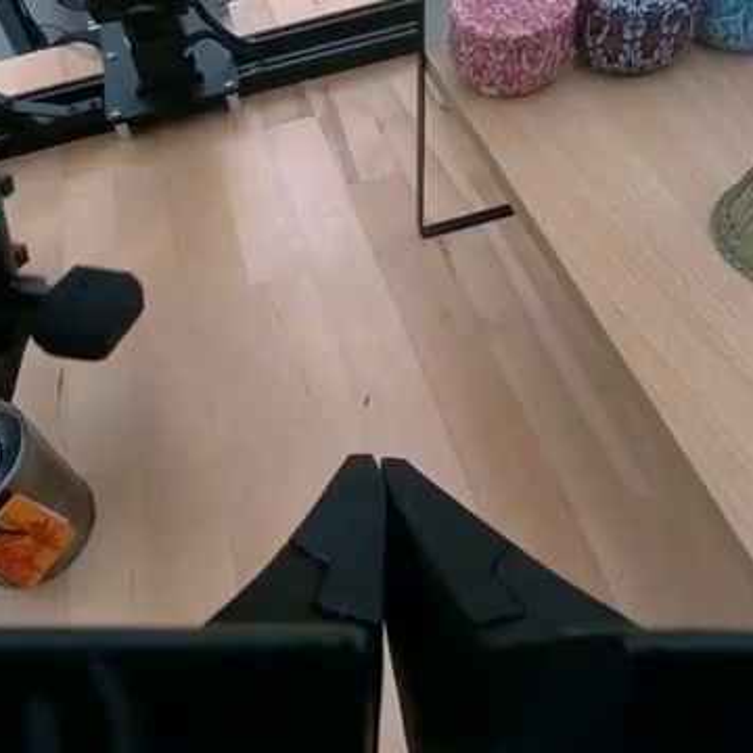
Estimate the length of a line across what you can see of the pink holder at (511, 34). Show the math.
Physical span ≈ 6.1 cm
Edges: (450, 48), (574, 48)
Span in the image = 574 − 450 = 124 px
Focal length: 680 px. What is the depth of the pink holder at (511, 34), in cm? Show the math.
Distance from the camera = focal length × physical span / span in the image = 680 × 6.1 / 124 = 33.5 cm
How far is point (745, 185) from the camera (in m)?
0.273
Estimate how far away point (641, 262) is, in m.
0.279
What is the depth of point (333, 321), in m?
0.472
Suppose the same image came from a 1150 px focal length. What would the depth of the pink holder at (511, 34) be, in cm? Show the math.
Distance from the camera = focal length × physical span / span in the image = 1150 × 6.1 / 124 = 56.6 cm
